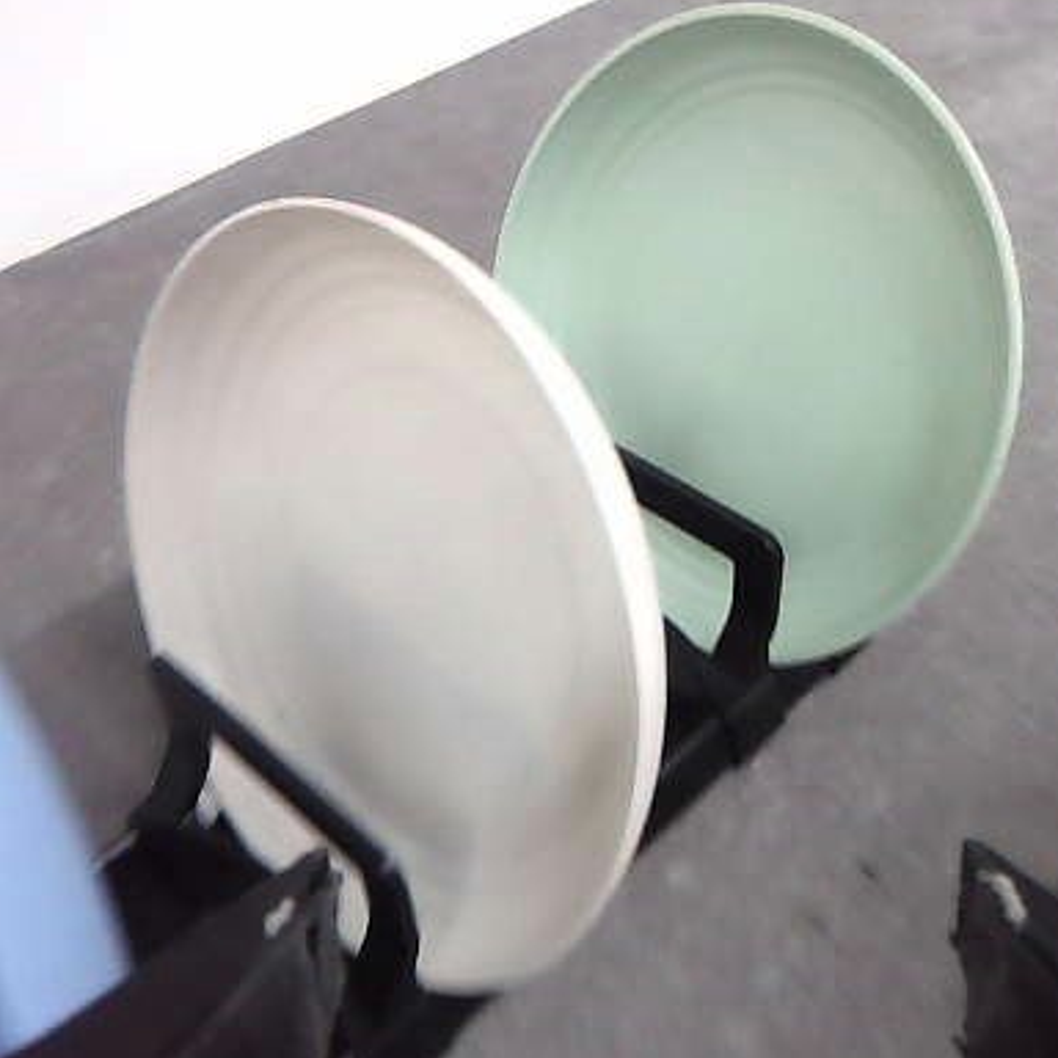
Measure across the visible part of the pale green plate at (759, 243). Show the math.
Actual size: about 19.2 cm
Edge pixels: (618, 49), (968, 534)
Size in the image = sqrt((968 - 618)^2 + (534 - 49)^2) = 598 px
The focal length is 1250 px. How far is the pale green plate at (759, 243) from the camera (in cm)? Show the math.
Depth = focal length * actual size / size in the image = 1250 * 19.2 / 598 = 40.1 cm
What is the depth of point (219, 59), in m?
0.679
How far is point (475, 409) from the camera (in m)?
0.315
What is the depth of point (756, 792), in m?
0.409
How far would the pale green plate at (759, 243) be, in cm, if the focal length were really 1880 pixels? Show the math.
Depth = focal length * actual size / size in the image = 1880 * 19.2 / 598 = 60.4 cm
